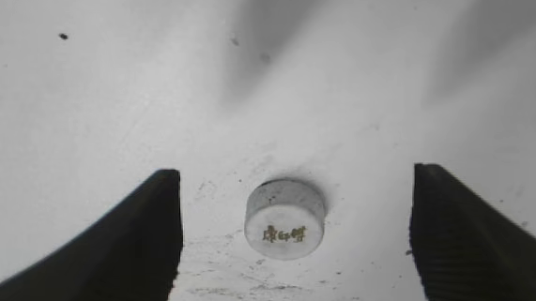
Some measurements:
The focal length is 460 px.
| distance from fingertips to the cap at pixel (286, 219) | 1.8 inches |
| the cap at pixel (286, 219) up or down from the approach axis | down |
